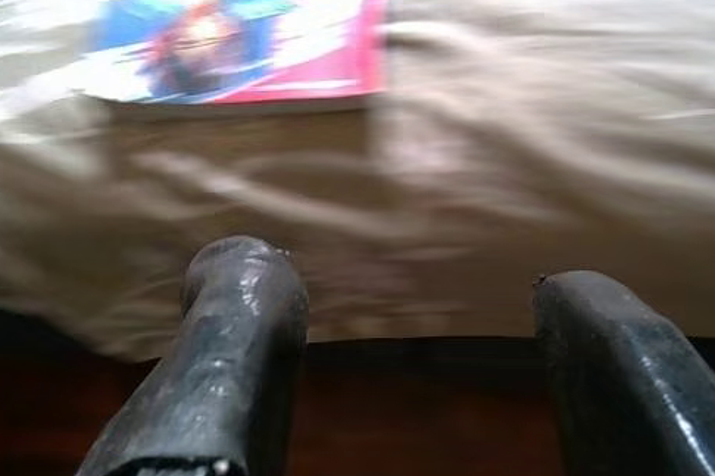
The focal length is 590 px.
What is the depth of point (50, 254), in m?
0.31
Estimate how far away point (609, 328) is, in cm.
7.3
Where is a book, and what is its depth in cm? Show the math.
Location: (250, 9)
Endpoints: (100, 13), (383, 13)
Apparent size = 383 - 100 = 283 px
Physical size: about 14.1 cm
Distance = focal length * physical size / apparent size = 590 * 14.1 / 283 = 29.4 cm
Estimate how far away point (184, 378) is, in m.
0.06
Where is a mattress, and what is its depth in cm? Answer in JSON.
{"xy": [630, 94], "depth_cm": 29.7}
